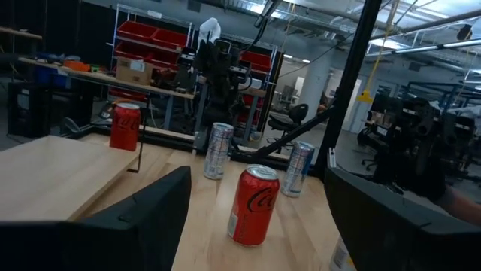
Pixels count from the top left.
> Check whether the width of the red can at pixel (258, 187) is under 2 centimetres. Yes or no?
no
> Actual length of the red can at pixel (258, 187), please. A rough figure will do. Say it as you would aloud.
thirteen centimetres
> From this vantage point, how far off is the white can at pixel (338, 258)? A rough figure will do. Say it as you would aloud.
thirty-seven centimetres
